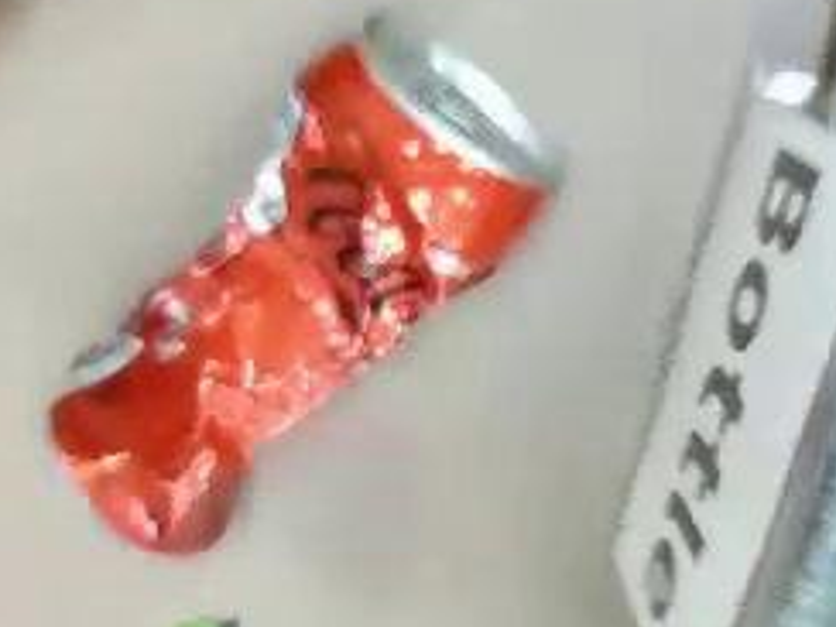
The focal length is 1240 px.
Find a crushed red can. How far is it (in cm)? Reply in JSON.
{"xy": [406, 183], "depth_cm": 23.2}
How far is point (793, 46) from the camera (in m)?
0.247
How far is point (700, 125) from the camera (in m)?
0.256
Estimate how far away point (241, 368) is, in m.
0.256
